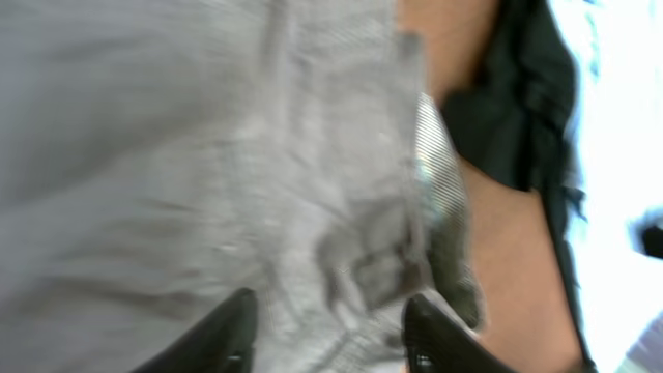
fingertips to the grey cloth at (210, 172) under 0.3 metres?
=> Yep
